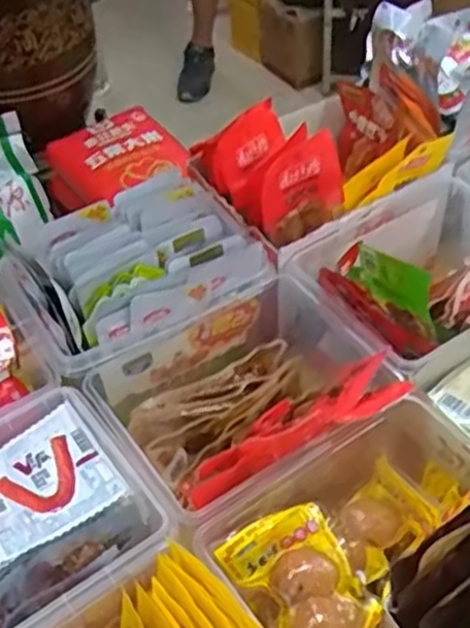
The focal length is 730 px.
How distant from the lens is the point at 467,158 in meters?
0.70

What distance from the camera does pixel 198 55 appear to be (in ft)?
8.04

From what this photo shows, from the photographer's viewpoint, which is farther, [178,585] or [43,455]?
[43,455]

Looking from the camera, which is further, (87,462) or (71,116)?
(71,116)

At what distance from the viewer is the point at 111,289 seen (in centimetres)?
56.7

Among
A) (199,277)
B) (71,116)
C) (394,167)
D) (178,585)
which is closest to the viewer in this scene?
(178,585)

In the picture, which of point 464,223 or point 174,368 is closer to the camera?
point 174,368

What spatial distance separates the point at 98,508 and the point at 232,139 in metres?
0.34

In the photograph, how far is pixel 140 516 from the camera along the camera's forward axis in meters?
0.50

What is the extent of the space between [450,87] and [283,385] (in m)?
0.33

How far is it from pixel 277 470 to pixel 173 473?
0.12 meters

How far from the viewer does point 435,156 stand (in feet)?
2.16

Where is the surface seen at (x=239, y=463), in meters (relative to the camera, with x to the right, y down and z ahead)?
(0.003, 0.098, 0.468)

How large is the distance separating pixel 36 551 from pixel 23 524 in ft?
0.07

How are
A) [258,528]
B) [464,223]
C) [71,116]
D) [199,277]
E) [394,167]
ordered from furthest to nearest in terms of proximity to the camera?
[71,116]
[464,223]
[394,167]
[199,277]
[258,528]

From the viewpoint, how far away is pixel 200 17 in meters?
2.36

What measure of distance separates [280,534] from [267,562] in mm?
20

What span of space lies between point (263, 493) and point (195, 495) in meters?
0.05

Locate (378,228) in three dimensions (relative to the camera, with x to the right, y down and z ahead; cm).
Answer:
(13.1, -7.6, 66.9)

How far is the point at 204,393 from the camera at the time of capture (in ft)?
2.00

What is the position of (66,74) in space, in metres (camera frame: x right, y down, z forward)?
(-0.379, -0.533, 1.713)

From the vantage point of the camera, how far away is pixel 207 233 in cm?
64.6

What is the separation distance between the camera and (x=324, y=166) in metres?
0.61
